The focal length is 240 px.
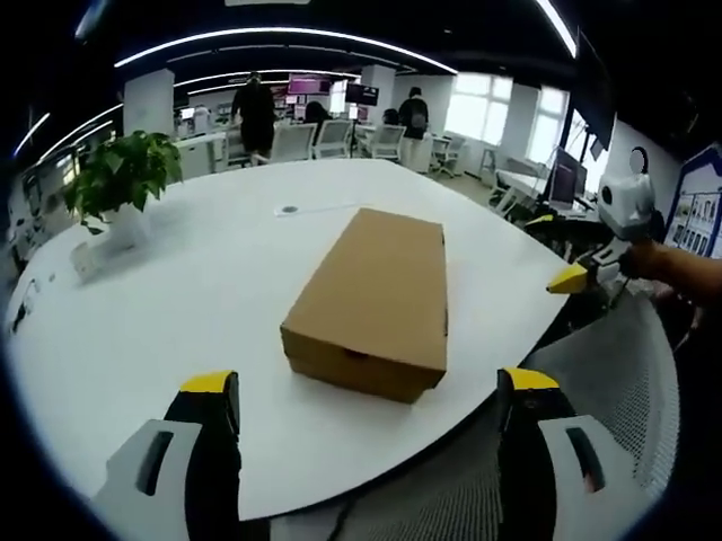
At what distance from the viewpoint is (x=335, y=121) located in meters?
2.367

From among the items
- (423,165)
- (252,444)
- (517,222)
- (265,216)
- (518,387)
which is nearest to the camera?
(518,387)

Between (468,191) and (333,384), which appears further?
(468,191)

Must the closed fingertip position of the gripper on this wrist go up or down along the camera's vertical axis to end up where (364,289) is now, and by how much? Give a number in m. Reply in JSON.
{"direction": "up", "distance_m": 0.028}

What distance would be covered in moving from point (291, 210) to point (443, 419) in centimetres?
58.0

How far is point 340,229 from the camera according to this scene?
542 millimetres

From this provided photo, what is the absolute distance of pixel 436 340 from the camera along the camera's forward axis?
21.3 cm

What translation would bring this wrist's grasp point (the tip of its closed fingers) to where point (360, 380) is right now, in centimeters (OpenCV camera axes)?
(-0.7, 6.6, 10.4)

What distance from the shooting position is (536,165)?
357.0cm

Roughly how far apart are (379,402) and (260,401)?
0.137 m

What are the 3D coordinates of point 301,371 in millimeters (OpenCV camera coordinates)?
(-79, 120, 251)

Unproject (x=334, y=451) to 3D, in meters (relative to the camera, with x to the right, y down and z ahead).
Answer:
(-0.036, 0.188, 0.189)

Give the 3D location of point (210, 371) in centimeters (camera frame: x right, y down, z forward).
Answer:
(-20.1, 13.0, 23.1)

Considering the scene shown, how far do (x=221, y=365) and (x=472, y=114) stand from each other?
6.040 m

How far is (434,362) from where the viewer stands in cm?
19.4

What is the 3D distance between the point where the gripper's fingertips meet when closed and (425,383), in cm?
11.4

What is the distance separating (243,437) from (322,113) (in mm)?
3170

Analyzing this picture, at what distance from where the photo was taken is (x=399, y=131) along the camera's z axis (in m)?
3.010

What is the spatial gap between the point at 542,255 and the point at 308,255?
66.1 centimetres

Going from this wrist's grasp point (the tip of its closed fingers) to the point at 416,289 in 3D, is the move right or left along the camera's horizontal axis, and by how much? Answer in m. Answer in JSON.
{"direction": "right", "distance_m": 0.057}

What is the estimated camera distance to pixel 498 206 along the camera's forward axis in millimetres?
2062

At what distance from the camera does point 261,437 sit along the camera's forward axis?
7.27 inches

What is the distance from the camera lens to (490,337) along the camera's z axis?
0.333 m

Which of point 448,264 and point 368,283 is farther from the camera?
point 448,264

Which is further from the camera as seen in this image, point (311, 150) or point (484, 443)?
point (311, 150)

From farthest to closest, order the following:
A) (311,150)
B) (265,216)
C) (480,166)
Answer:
(480,166), (311,150), (265,216)

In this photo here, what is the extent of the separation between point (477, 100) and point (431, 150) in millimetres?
2183
